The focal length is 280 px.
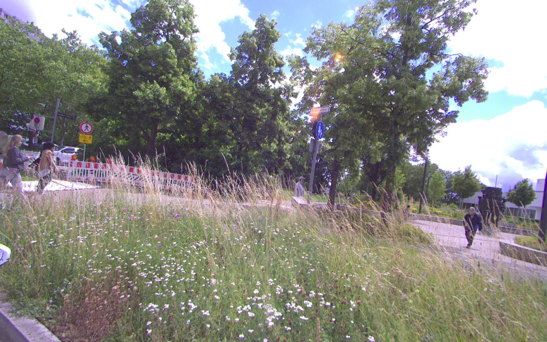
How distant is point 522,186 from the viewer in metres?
31.2

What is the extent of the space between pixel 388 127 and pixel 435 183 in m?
37.3

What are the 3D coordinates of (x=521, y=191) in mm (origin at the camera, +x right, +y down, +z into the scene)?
(27520, 1393, 31334)

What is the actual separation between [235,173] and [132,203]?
446 inches

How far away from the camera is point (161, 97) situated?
15.1m

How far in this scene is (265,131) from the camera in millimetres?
18227

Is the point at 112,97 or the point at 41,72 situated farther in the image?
the point at 41,72

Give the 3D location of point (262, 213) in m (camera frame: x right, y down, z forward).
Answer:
(-0.23, 0.65, 5.41)

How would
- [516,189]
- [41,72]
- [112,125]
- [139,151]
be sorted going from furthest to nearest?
[516,189] → [41,72] → [112,125] → [139,151]

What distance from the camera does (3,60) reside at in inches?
1109

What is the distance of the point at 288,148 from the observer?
2053cm

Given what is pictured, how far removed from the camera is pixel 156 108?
14.9m

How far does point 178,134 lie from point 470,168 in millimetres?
31355

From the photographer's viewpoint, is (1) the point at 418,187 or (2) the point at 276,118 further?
(1) the point at 418,187

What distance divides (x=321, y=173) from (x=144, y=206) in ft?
146

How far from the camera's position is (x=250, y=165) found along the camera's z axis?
17940mm

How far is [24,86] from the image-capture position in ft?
100

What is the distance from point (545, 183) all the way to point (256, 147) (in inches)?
540

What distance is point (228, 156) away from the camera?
17746 mm

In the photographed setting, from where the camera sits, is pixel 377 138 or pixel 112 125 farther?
pixel 112 125

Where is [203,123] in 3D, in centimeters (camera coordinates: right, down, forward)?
(-442, -329, 1755)

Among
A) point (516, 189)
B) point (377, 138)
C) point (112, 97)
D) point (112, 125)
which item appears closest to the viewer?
point (377, 138)

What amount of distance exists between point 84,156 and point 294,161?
25.6m
